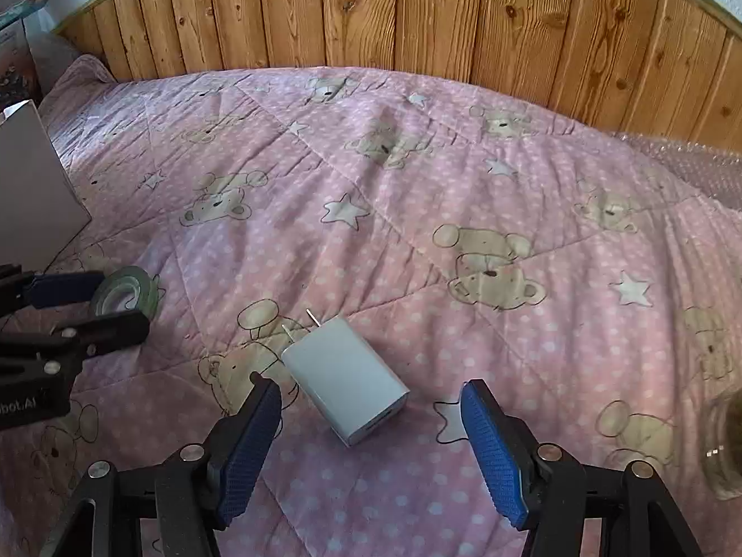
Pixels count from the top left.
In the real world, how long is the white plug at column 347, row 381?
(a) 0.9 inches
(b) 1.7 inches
(b)

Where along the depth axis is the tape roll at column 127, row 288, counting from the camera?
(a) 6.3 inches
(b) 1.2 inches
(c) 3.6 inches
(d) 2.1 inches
(a)

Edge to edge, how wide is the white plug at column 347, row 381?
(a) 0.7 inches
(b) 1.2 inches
(b)

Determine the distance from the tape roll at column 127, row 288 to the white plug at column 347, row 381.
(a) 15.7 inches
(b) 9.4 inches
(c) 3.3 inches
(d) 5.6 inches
(d)

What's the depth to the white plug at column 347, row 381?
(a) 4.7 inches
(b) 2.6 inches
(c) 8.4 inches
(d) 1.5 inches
(a)

